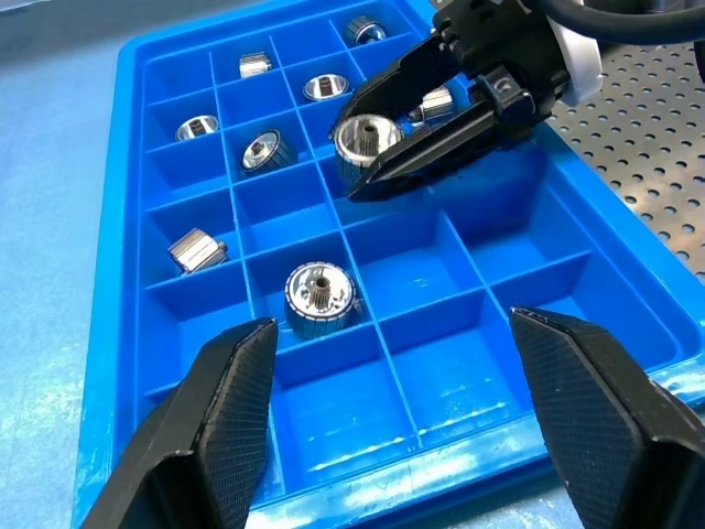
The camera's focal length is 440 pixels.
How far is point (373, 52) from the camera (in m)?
0.290
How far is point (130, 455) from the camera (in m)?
0.062
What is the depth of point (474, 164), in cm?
22.0
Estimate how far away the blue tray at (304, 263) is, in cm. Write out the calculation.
Real size ≈ 23.5 cm
Edge pixels: (97, 263), (680, 263)
Apparent size = 680 − 97 = 583 px
Distance from the camera = focal length × real size ÷ apparent size = 440 × 23.5 ÷ 583 = 17.7 cm
